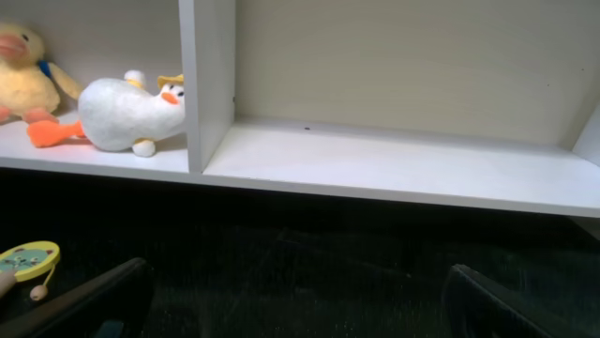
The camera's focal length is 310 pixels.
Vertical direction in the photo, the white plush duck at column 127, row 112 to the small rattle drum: down.
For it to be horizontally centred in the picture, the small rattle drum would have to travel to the right.
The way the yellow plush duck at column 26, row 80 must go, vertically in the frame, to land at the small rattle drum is down.
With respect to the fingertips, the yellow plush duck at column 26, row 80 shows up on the left side of the frame.
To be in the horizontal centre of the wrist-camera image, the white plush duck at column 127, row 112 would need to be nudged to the right.
